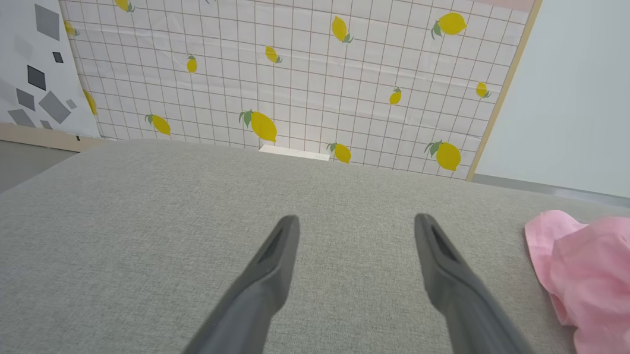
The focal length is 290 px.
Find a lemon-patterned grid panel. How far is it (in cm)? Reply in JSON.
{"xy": [298, 70], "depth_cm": 78.4}
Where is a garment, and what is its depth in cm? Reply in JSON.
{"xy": [607, 297], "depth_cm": 18.4}
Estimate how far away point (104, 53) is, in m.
0.790
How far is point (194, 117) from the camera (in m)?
0.880
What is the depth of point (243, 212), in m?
0.278
